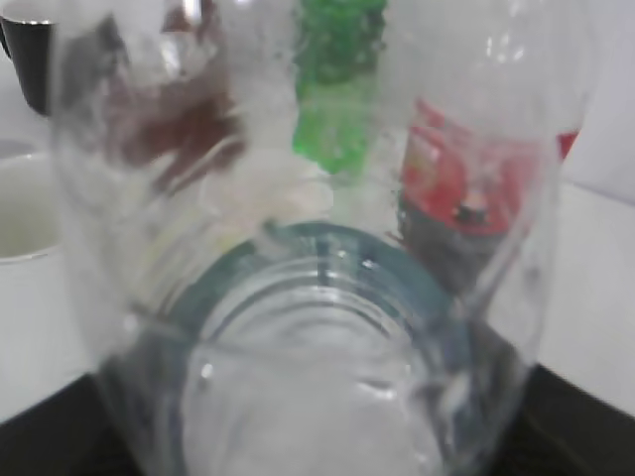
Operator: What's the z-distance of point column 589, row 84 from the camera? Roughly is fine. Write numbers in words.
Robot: Thirty-four centimetres
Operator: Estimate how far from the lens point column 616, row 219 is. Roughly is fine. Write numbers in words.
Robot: Thirty-three centimetres
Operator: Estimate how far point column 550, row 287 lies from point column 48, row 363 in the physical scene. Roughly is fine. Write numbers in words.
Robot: Twenty-seven centimetres
